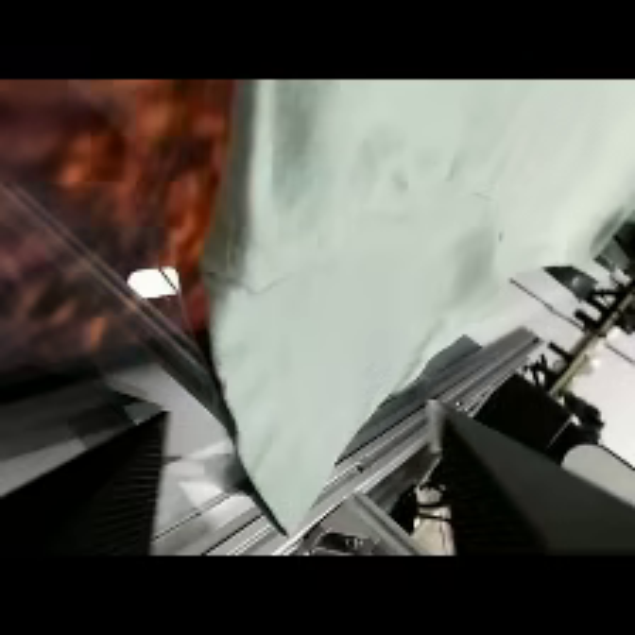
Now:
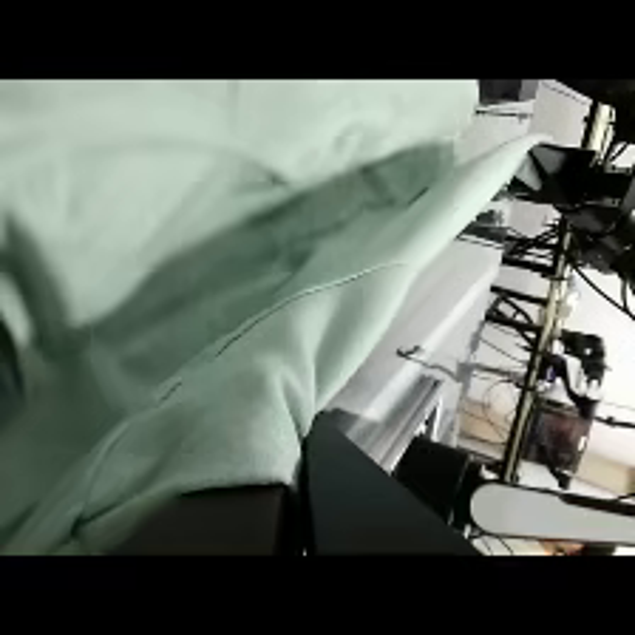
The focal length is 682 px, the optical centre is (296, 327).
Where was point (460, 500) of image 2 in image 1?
[547, 457]
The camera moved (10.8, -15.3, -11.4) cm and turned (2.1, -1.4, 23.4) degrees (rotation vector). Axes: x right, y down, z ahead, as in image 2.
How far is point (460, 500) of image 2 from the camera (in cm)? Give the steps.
Match in image 1: (547, 457)
Lens distortion: small
With the camera's turn undone = (547, 457) rotated by (-2.1, 1.4, -23.4) degrees = (604, 368)
Disparity in x = 604 - 460 = 144 px
Pixels from centre = 604 - 296 = 308 px
Depth = (focal length · move right - pixels from centre · move ahead) / disparity = (682 · 10.8 - 308 · (-11.4)) / 144 = (7365.6 - (-3511.2)) / 144 = 10876.8 / 144 = 75.5 cm
